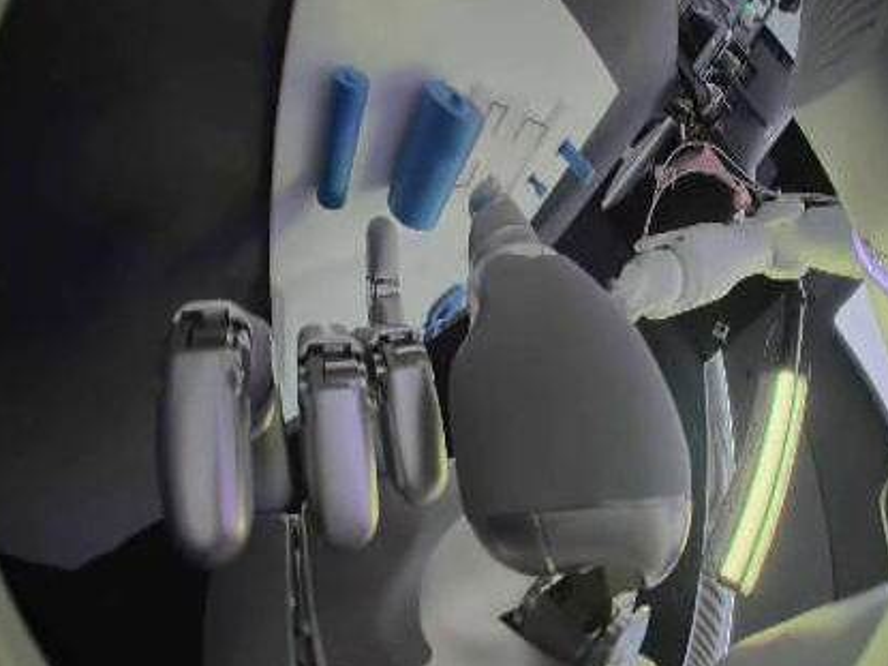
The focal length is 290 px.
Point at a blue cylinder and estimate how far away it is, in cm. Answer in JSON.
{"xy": [446, 125], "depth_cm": 11.9}
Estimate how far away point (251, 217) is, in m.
0.12
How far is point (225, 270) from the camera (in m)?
0.12
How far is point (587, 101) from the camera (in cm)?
26.1
